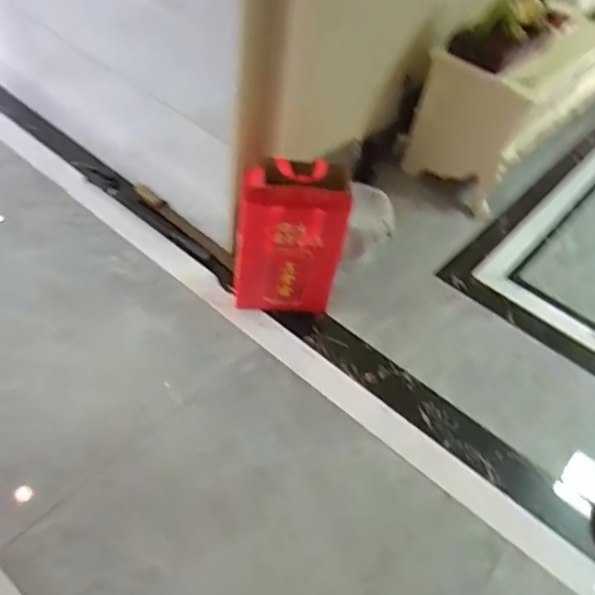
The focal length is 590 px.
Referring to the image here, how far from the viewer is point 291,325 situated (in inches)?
74.58

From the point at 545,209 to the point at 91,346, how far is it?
192.8cm

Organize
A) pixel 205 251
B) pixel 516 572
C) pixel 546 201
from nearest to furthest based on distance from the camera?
pixel 516 572 → pixel 205 251 → pixel 546 201

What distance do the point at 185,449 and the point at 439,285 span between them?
105.9 centimetres

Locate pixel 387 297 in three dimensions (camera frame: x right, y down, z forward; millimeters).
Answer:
(294, 1, 1917)

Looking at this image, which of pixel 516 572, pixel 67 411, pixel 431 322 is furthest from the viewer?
pixel 431 322

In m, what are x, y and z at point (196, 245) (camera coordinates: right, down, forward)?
(-0.375, -0.192, 2.178)

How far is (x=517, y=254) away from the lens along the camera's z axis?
225.5 centimetres

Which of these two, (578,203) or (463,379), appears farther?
(578,203)

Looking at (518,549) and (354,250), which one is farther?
(354,250)

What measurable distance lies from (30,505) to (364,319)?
1.051 metres

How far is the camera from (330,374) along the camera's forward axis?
167.2cm

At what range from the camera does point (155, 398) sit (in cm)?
169.1

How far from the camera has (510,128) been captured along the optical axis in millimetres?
2257

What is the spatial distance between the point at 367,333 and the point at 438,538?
0.654 m

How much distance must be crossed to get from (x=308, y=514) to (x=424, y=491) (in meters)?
0.304

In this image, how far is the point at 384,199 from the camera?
2029 mm

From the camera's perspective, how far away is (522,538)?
4.663 feet

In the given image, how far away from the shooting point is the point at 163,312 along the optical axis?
184.7 centimetres

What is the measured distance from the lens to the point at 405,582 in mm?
1332

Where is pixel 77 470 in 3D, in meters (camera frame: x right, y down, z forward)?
(-0.520, 0.410, 1.396)

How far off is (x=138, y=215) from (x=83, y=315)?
0.567m

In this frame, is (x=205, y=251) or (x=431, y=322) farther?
(x=205, y=251)
